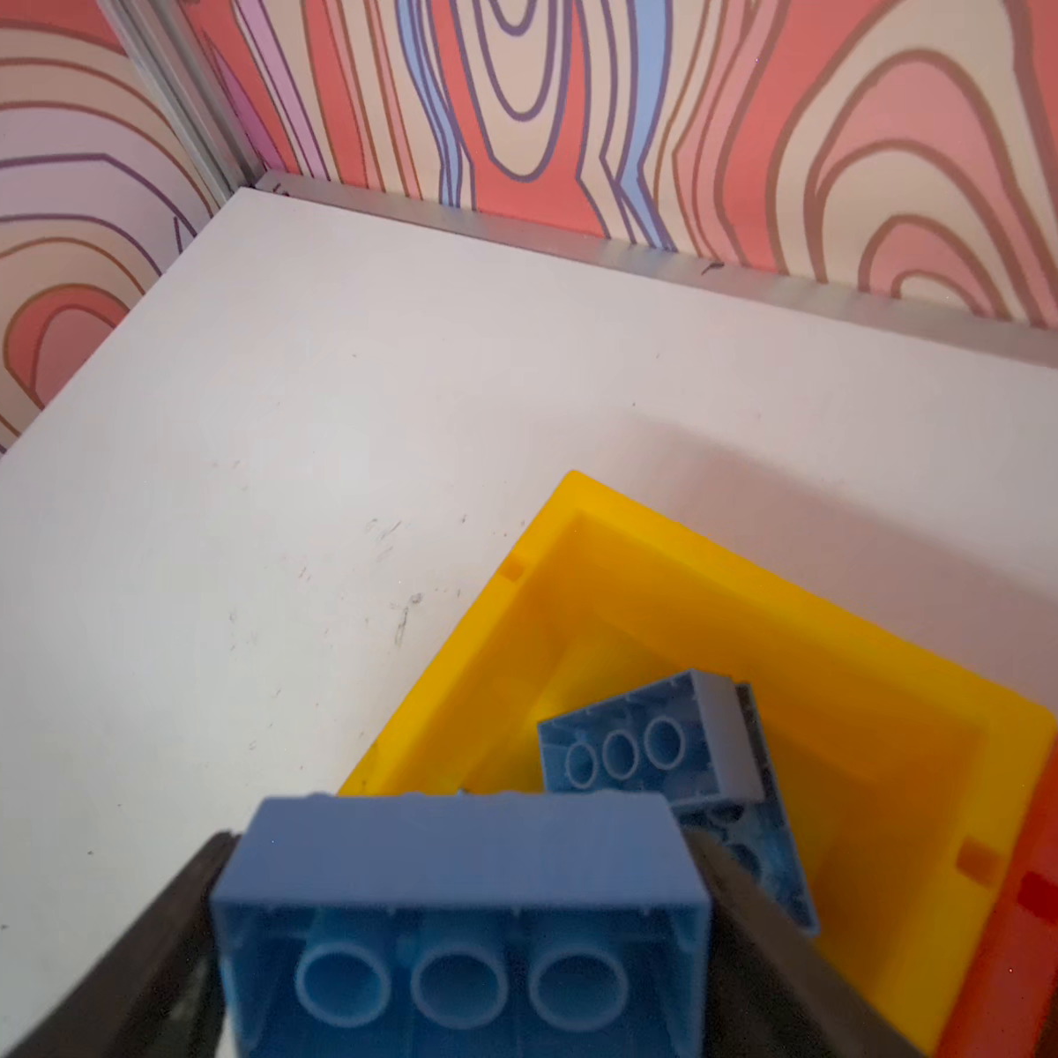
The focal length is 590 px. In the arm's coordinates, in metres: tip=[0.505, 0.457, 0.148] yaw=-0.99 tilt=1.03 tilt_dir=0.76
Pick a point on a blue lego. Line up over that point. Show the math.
Blue lego: at (661, 740)
Where the gripper would land: (443, 865)
Error right in the image ~ 0.041 m
Error up in the image ~ 0.033 m
Image right, in the arm's axes = (cos(yaw), sin(yaw)) = (cos(-0.99), sin(-0.99)) = (0.549, -0.836)
Image up, in the arm's axes = (-sin(yaw), cos(yaw)) = (0.836, 0.549)
Move = error right * image right + error up * image up = 0.041 * (0.549, -0.836) + 0.033 * (0.836, 0.549) = (0.050, -0.016) m
New position = tip + move = (0.505, 0.457) + (0.050, -0.016) = (0.555, 0.441) m
Distance to move = sqrt(0.050**2 + (-0.016)**2) = 0.052 m
Lined up to begin with (within 0.02 m)? 0.052 >= 0.02, so no
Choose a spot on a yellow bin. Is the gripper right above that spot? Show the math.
Yellow bin: at (908, 751)
Where the gripper would land: (443, 865)
Error right in the image ~ 0.098 m
Error up in the image ~ 0.025 m
Image right, in the arm's axes = (cos(yaw), sin(yaw)) = (cos(-0.99), sin(-0.99)) = (0.549, -0.836)
Image up, in the arm's axes = (-sin(yaw), cos(yaw)) = (0.836, 0.549)
Move = error right * image right + error up * image up = 0.098 * (0.549, -0.836) + 0.025 * (0.836, 0.549) = (0.075, -0.068) m
New position = tip + move = (0.505, 0.457) + (0.075, -0.068) = (0.580, 0.389) m
Distance to move = sqrt(0.075**2 + (-0.068)**2) = 0.101 m
Lined up (within 0.02 m)? 0.101 >= 0.02, so no
